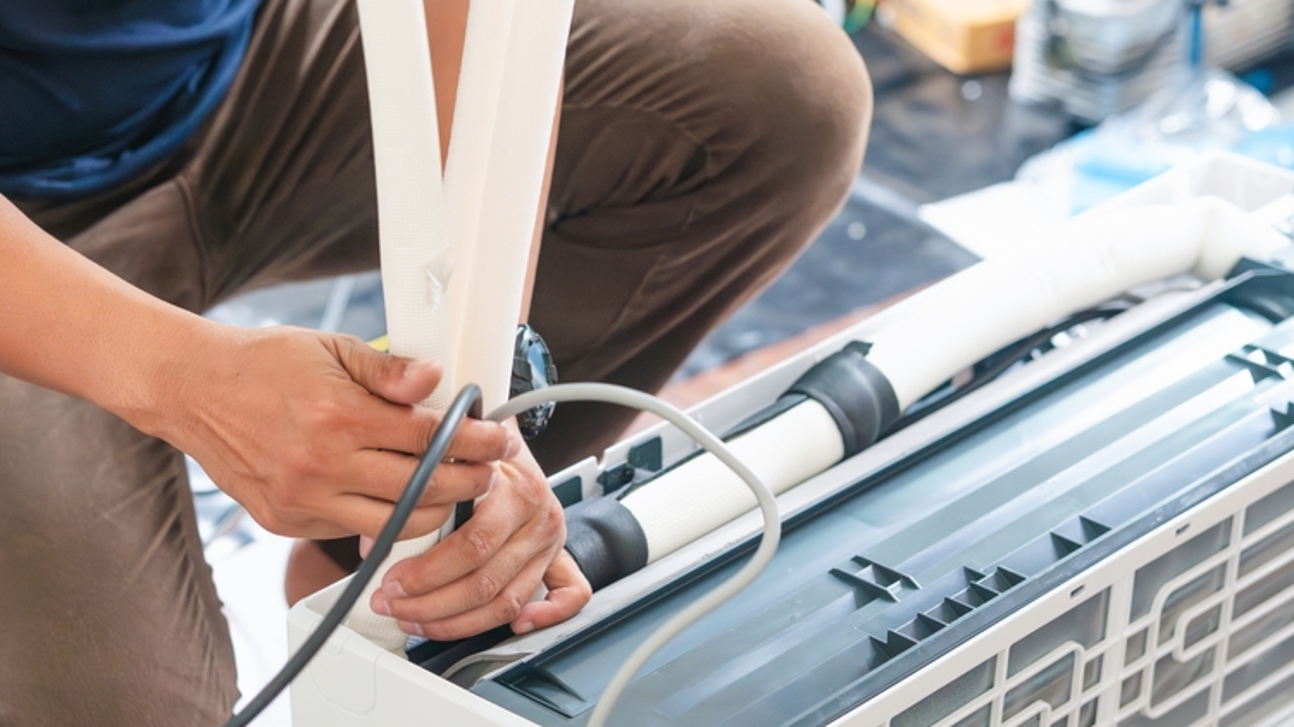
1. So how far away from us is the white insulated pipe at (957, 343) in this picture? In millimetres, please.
About 1486 millimetres.
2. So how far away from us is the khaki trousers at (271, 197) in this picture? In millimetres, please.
About 1663 millimetres.
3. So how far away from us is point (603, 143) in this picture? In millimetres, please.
About 1676 millimetres.
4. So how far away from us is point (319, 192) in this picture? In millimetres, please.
About 1667 millimetres.
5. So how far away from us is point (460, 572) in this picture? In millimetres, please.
About 1278 millimetres.
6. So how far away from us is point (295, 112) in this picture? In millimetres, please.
About 1668 millimetres.
